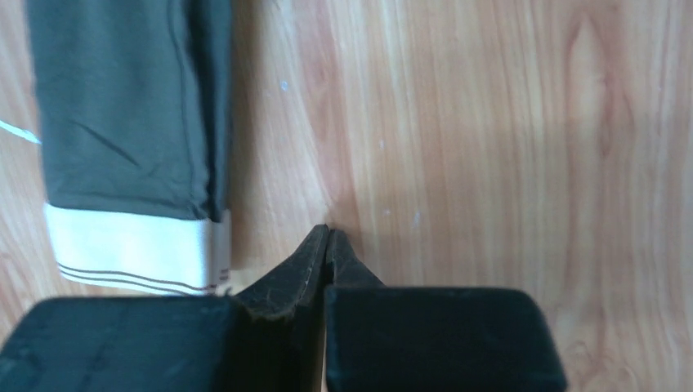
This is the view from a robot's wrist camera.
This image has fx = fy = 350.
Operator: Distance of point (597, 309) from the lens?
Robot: 14.0 cm
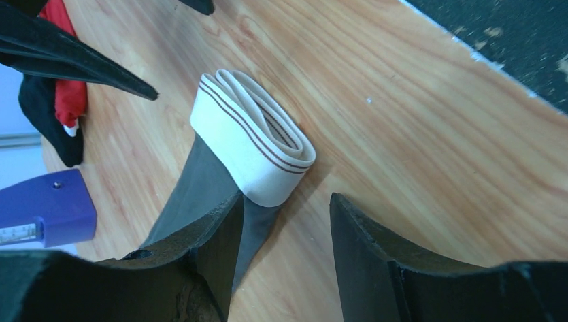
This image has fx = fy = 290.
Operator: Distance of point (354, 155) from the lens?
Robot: 14.1 cm
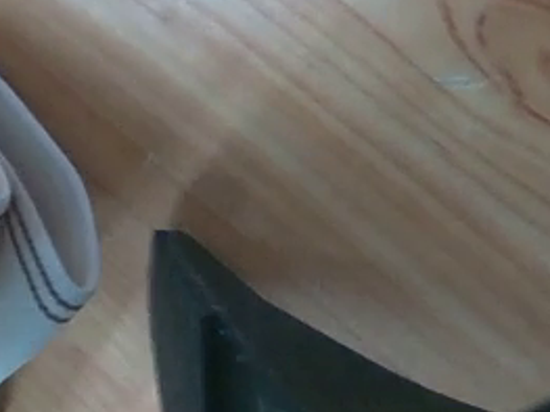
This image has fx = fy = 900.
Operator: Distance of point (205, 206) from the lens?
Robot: 14.7 cm
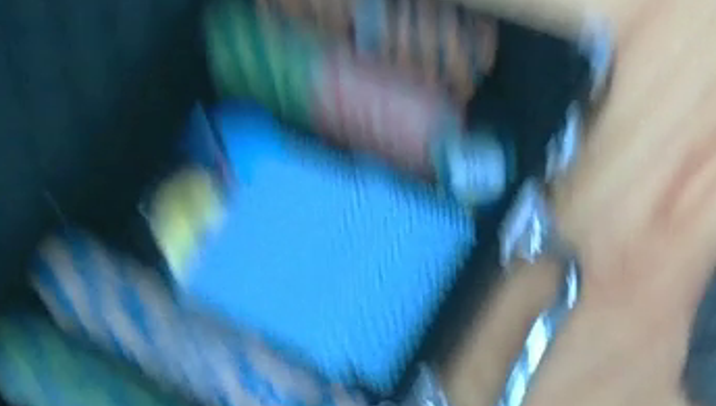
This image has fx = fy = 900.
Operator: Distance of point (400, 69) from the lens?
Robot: 46.7 cm
